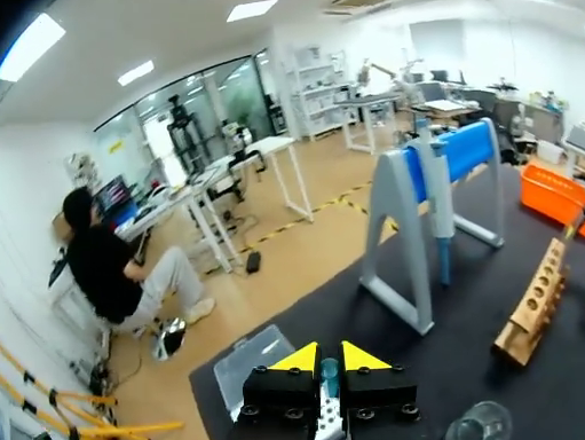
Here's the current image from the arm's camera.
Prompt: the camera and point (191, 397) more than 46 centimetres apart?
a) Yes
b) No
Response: a)

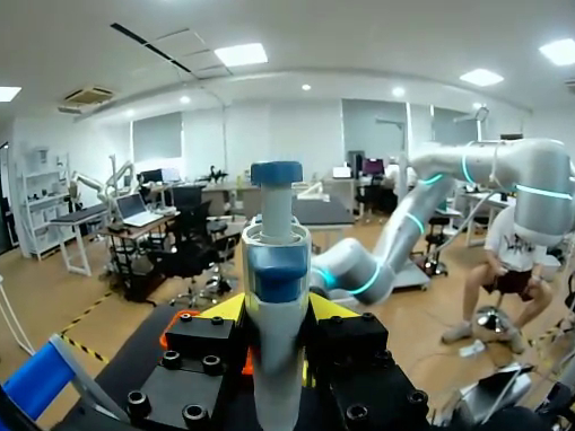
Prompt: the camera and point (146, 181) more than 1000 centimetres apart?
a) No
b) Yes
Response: a)

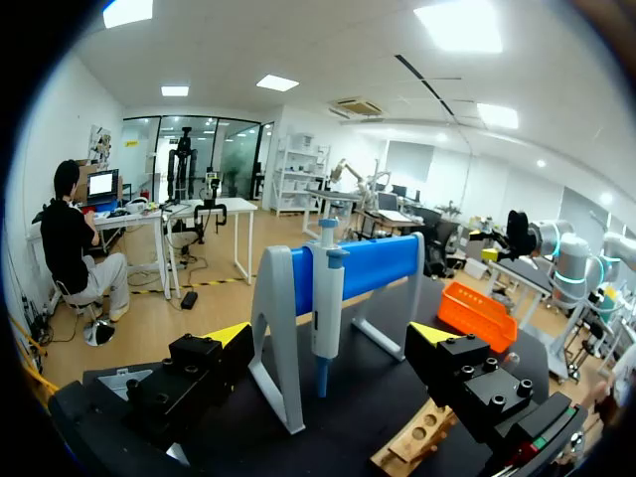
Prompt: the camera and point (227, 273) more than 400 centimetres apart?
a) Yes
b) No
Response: b)

